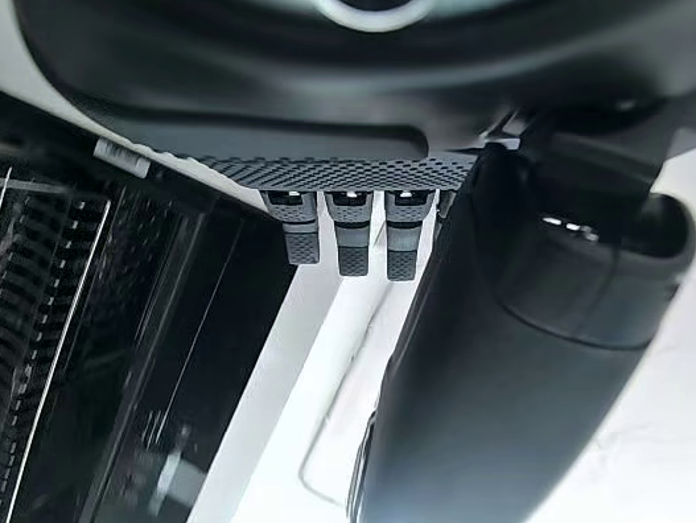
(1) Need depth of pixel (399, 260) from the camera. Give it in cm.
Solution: In this image, the depth of pixel (399, 260) is roughly 19.5 cm.
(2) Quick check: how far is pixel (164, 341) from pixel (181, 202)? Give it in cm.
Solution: The distance separating pixel (164, 341) and pixel (181, 202) is roughly 13.7 cm.
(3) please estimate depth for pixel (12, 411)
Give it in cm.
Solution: From where the picture was taken, pixel (12, 411) is about 46.8 cm away.
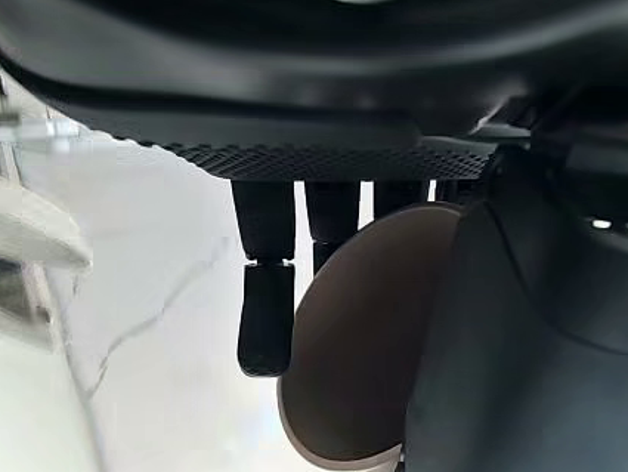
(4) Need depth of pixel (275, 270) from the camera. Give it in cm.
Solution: In this image, the depth of pixel (275, 270) is roughly 15.2 cm.
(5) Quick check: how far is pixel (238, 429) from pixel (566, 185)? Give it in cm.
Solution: The distance separating pixel (238, 429) and pixel (566, 185) is roughly 75.4 cm.
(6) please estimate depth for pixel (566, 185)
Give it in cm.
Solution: From where the picture was taken, pixel (566, 185) is about 4.9 cm away.
